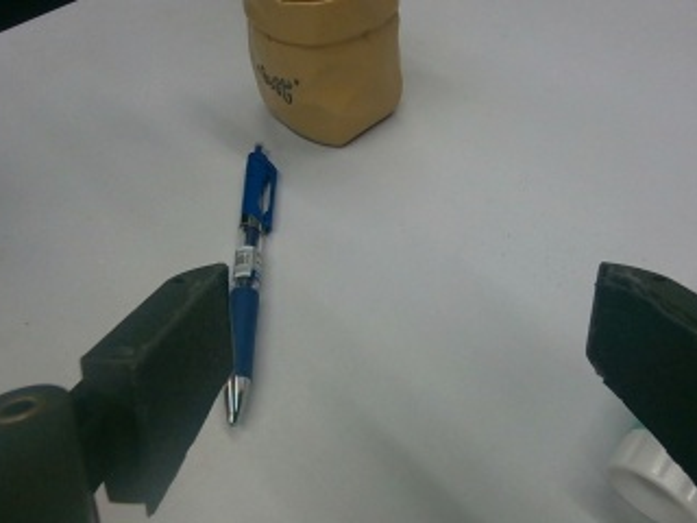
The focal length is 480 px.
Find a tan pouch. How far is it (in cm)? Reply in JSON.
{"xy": [325, 49], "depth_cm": 21.0}
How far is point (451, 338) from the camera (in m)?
0.181
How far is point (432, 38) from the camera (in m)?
0.314
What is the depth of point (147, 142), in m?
0.273
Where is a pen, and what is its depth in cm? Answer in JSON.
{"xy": [260, 181], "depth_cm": 23.1}
